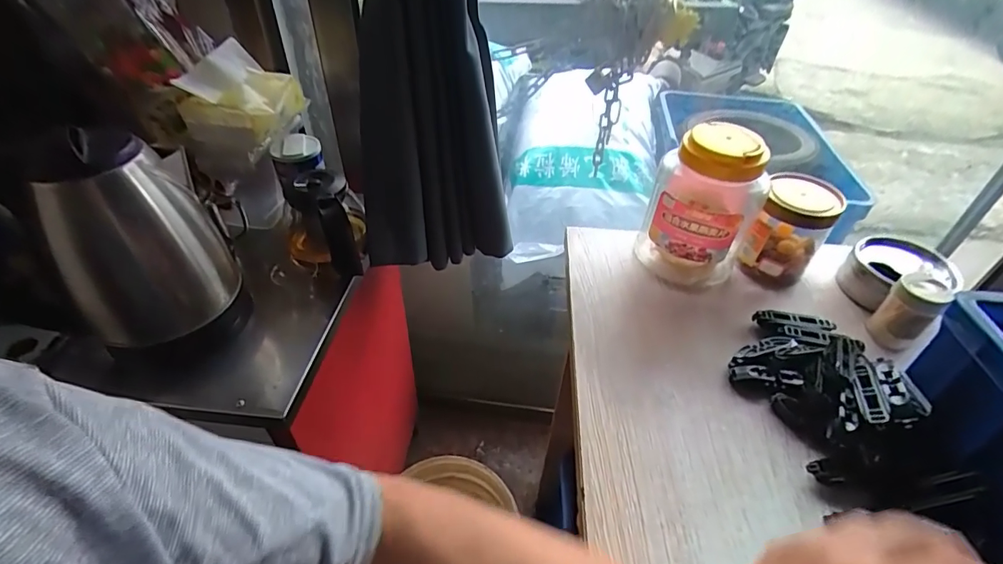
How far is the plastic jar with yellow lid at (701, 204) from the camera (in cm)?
56.2
